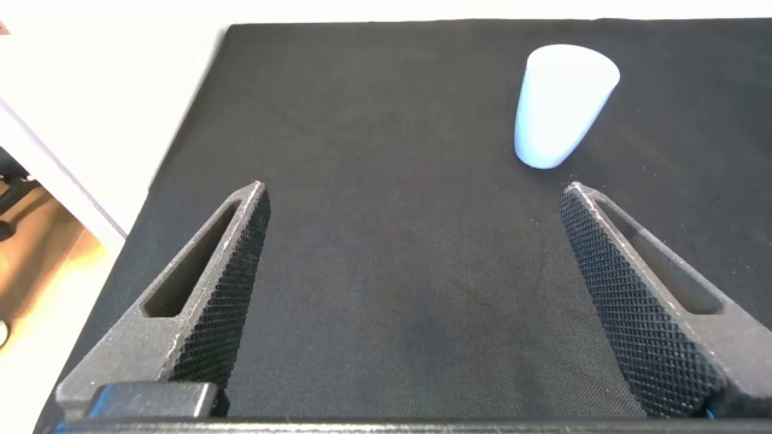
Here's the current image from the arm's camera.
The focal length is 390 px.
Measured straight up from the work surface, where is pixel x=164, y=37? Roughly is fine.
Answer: 70 millimeters
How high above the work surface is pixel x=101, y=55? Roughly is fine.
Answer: 109 millimeters
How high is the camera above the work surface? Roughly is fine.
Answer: 304 millimeters
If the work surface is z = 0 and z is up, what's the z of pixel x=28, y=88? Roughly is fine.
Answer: 128 millimeters
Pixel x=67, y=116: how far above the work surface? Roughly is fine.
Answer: 94 millimeters
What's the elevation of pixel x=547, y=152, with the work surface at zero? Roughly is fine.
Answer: 29 millimeters
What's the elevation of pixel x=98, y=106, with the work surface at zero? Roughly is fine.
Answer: 81 millimeters
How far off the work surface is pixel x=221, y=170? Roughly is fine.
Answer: 0 millimeters
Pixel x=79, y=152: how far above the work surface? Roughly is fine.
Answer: 66 millimeters
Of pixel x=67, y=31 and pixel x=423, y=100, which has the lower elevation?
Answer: pixel x=423, y=100
